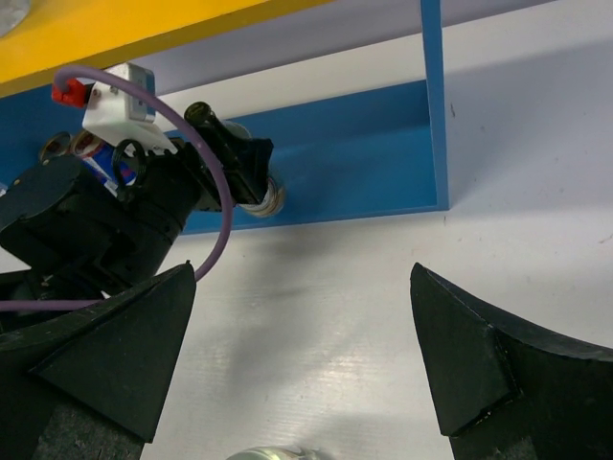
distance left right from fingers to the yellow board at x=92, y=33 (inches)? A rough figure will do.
7 inches to the left

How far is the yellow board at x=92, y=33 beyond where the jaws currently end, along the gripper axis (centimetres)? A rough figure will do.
about 22 centimetres

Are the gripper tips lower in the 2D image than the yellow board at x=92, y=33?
yes

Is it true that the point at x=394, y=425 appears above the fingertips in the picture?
no

